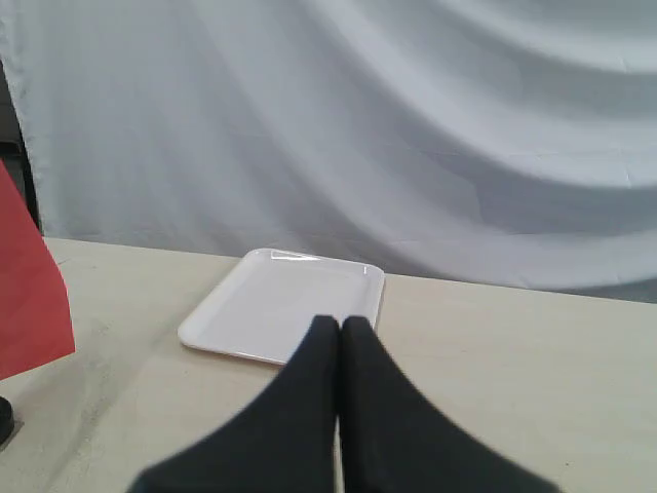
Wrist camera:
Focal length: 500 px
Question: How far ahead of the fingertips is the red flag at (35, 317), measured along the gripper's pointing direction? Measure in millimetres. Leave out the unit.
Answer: 233

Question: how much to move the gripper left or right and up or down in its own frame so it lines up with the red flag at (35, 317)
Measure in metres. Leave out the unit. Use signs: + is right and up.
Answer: [-0.215, -0.123]

